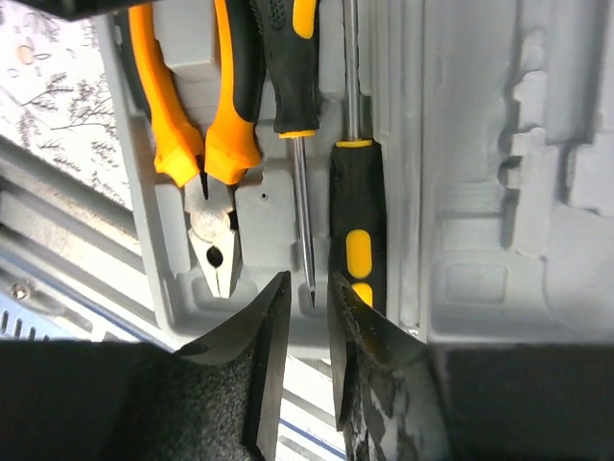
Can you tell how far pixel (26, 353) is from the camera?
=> 1.3 in.
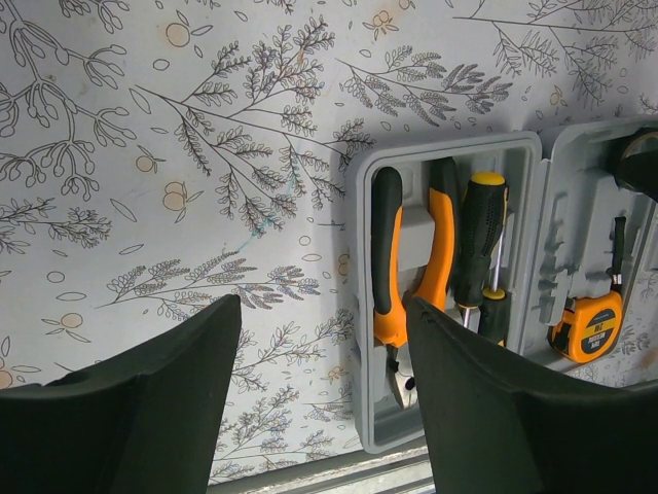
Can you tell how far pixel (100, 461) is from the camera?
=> 2.4 in.
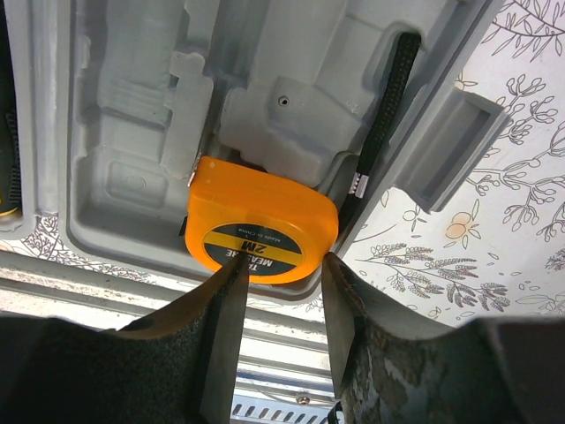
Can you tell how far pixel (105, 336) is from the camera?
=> 1.6 in.
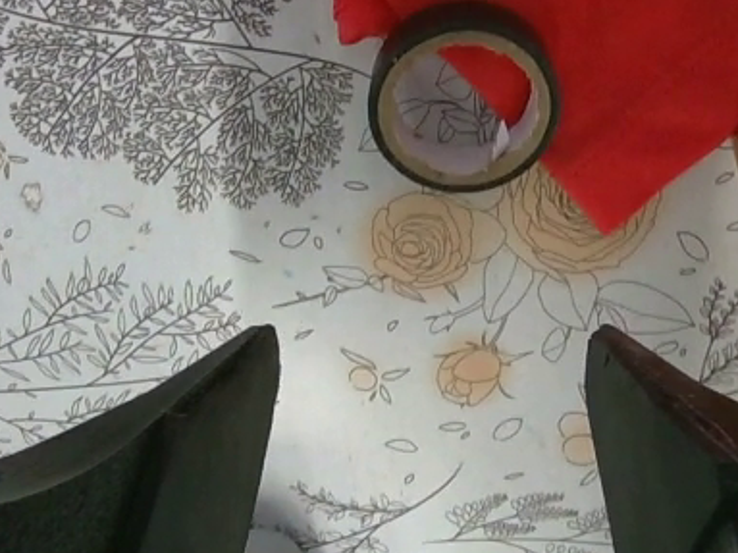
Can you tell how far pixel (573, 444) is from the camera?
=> 8.2 in.
